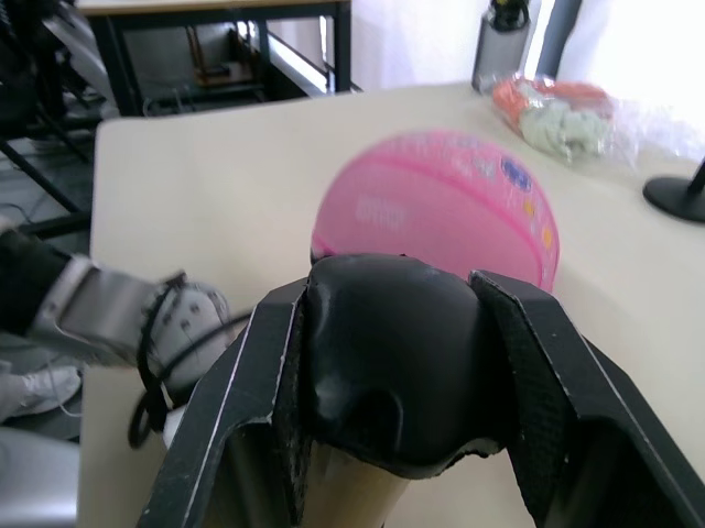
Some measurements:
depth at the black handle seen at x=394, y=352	2.6 in
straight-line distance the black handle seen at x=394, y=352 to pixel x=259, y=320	0.9 in
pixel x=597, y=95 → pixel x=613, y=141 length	5.6 in
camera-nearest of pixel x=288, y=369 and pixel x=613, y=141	pixel x=288, y=369
